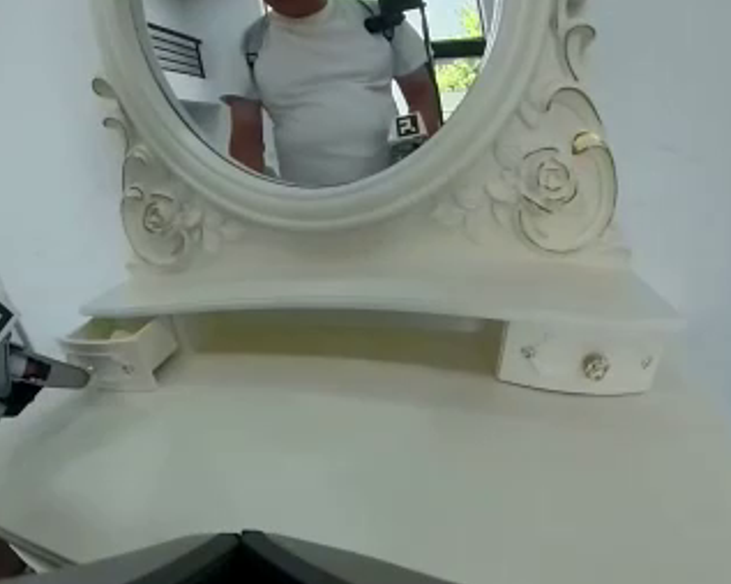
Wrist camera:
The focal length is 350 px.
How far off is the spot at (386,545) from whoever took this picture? 210 millimetres
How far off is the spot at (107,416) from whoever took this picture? 320 millimetres
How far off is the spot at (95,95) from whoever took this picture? 410 millimetres
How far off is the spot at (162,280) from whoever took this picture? 498 millimetres
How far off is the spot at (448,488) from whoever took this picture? 259 millimetres
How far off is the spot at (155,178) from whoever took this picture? 457 millimetres
